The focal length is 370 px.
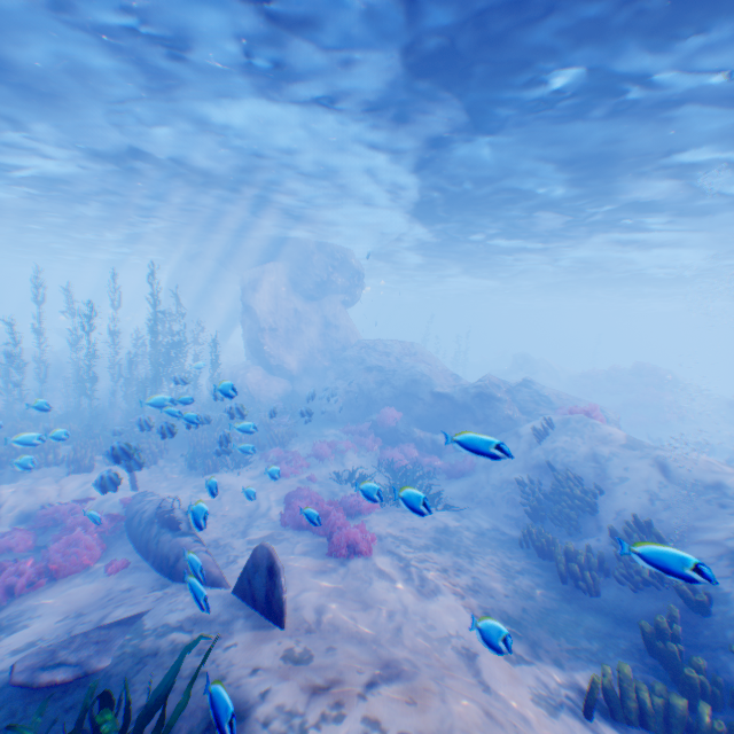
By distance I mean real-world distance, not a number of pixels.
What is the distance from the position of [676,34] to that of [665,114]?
3286 millimetres

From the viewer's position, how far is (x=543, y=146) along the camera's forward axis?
41.0 feet

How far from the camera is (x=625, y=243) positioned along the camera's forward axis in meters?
24.0

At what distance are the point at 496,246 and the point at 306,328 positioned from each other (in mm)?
14993

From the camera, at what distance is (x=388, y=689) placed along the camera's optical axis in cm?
361

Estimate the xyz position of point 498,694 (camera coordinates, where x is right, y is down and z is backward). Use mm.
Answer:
(1681, 4193, -4699)

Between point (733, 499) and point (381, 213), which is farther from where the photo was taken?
point (381, 213)

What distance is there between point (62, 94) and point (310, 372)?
60.0 feet

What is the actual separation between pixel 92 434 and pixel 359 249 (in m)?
22.2

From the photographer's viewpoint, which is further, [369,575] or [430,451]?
[430,451]

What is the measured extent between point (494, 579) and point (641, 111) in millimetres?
13041

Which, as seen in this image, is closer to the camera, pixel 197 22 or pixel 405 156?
pixel 197 22

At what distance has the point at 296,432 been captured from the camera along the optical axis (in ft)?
62.2

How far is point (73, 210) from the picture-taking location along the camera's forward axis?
77.1ft

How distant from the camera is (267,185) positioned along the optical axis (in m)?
17.4

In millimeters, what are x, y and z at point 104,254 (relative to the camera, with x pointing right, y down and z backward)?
(-28339, -12216, -39688)

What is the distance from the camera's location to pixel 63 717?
157 inches

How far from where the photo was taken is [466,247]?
27.4 m

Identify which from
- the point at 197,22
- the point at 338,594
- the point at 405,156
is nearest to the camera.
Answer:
the point at 338,594

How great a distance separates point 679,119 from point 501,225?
11.1 metres

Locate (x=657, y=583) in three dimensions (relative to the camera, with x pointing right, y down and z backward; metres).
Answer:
(5.82, 4.33, -7.35)

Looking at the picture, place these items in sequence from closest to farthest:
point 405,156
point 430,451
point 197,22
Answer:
1. point 197,22
2. point 405,156
3. point 430,451

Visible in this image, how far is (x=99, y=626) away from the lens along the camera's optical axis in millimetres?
5418
